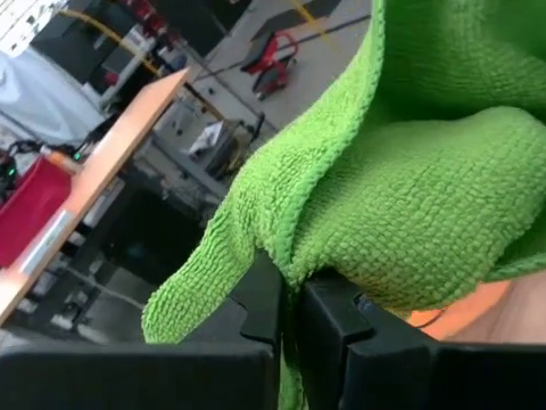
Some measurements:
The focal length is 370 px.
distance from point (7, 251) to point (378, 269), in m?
around 2.43 m
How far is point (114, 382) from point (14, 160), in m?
around 2.98 m
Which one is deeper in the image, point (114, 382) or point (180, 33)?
point (180, 33)
